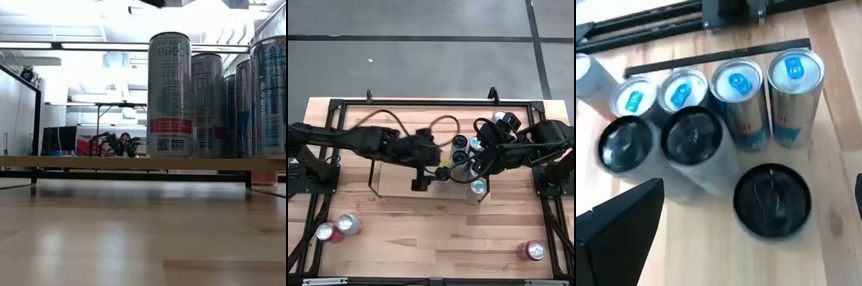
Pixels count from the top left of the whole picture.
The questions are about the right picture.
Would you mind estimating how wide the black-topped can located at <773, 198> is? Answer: approx. 5.3cm
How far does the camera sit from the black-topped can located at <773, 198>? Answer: approx. 17.8cm
